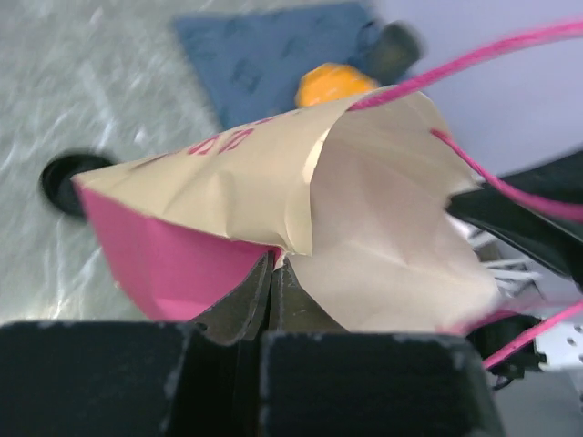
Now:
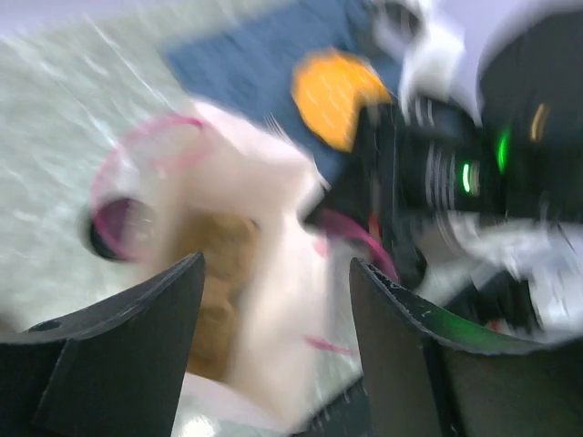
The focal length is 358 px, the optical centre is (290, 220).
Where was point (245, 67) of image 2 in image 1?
[251, 54]
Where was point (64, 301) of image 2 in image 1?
out of view
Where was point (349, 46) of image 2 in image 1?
[356, 61]
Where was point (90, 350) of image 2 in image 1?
on the gripper
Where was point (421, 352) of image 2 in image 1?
on the gripper
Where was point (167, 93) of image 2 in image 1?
[164, 59]
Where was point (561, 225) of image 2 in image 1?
moved
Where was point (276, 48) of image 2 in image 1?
[285, 44]
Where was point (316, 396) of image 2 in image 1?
hidden
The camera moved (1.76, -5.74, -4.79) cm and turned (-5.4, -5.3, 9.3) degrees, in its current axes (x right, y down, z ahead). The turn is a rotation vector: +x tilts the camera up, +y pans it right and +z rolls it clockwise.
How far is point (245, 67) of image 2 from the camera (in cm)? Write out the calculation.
In image 1: (251, 54)
Lens distortion: small
Corrected for the turn = (251, 54) rotated by (5.4, 5.3, -9.3) degrees = (253, 19)
Disparity in y = 19 - 67 = -48 px
Pixels from centre = 19 - 220 = -201 px
Depth = (focal length × move down - pixels from centre × move ahead) / disparity = (358 × (-5.74) - (-201) × (-4.79)) / (-48) = (-2054.92 - 962.79) / (-48) = -3017.71 / (-48) = 62.9 cm
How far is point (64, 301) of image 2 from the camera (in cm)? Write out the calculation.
In image 1: out of view, so can't triangulate
Depth by eye ≈ 45.1 cm
